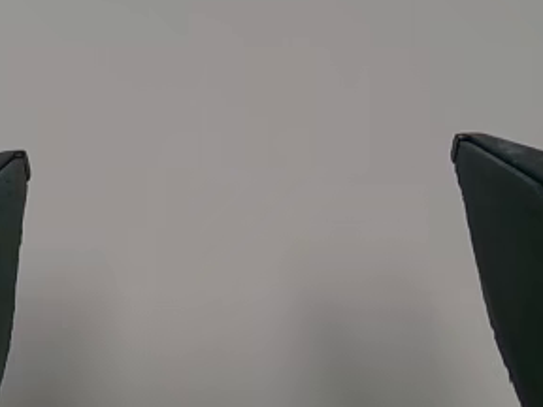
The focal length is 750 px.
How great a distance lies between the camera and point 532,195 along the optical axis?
10.1 centimetres

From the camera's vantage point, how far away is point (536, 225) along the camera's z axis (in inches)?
3.92

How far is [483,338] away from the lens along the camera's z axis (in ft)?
0.582

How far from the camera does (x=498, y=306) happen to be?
0.361ft

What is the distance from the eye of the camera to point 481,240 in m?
0.116
